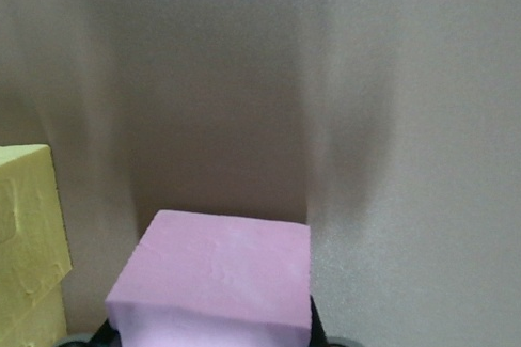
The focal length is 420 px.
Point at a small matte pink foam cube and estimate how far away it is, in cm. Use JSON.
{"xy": [209, 299], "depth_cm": 12.0}
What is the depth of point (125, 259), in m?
0.19
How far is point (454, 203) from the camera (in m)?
0.17
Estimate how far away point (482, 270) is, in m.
0.17
